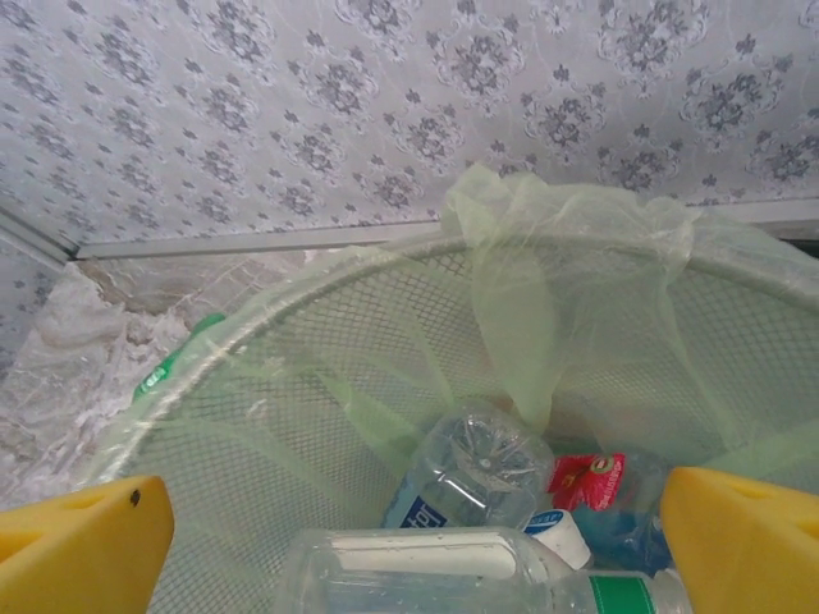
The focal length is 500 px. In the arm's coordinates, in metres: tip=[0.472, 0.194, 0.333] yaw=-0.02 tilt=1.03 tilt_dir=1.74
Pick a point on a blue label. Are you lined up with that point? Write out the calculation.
Blue label: at (556, 517)
Spot straight below the gripper: (513, 555)
Offset right in the picture ≈ 0.014 m
Offset up in the picture ≈ 0.020 m
Picture right, in the arm's axes = (cos(yaw), sin(yaw)) = (cos(-0.02), sin(-0.02)) = (1.000, -0.020)
Picture up, in the arm's axes = (-sin(yaw), cos(yaw)) = (0.020, 1.000)
Move = offset right × picture right + offset up × picture up = 0.014 × (1.000, -0.020) + 0.020 × (0.020, 1.000) = (0.014, 0.020) m
New position = tip + move = (0.472, 0.194) + (0.014, 0.020) = (0.486, 0.214) m
Distance to move = √(0.014² + 0.020²) = 0.024 m
Lined up (within 0.02 m)? 0.024 ≥ 0.02, so no
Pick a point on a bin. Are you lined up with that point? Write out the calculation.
Bin: at (291, 415)
Spot straight below the gripper: (513, 555)
Offset right in the picture ≈ -0.073 m
Offset up in the picture ≈ 0.050 m
Picture right, in the arm's axes = (cos(yaw), sin(yaw)) = (cos(-0.02), sin(-0.02)) = (1.000, -0.020)
Picture up, in the arm's axes = (-sin(yaw), cos(yaw)) = (0.020, 1.000)
Move = offset right × picture right + offset up × picture up = -0.073 × (1.000, -0.020) + 0.050 × (0.020, 1.000) = (-0.072, 0.051) m
New position = tip + move = (0.472, 0.194) + (-0.072, 0.051) = (0.400, 0.245) m
Distance to move = √((-0.072)² + 0.051²) = 0.088 m
Lined up (within 0.02 m)? 0.088 ≥ 0.02, so no
